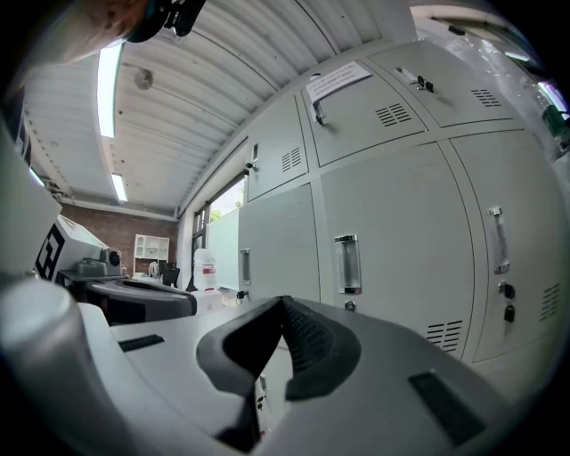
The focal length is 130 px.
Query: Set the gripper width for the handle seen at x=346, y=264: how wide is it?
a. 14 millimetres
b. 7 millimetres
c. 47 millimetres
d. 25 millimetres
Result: c.
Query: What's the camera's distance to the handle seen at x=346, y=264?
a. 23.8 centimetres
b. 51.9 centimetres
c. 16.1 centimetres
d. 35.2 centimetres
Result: a.
